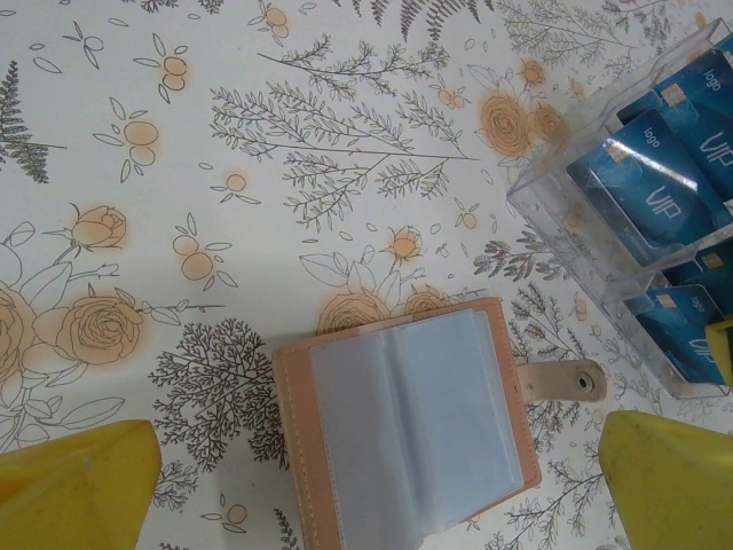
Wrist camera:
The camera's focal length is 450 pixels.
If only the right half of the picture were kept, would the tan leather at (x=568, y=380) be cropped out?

no

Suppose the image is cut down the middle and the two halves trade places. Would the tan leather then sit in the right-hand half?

no

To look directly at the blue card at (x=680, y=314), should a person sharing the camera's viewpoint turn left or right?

right

